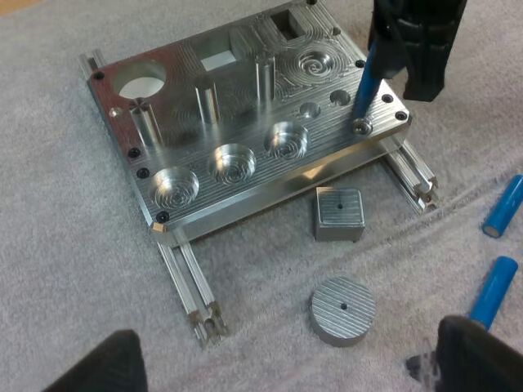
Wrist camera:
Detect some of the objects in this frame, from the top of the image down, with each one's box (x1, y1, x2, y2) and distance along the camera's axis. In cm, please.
metal task board: [80, 0, 411, 341]; 43.0 cm
metal rod: [256, 52, 275, 104]; 41.0 cm
metal rod: [194, 76, 220, 123]; 39.6 cm
metal rod: [129, 98, 163, 147]; 38.9 cm
metal cube block: [315, 187, 364, 242]; 42.3 cm

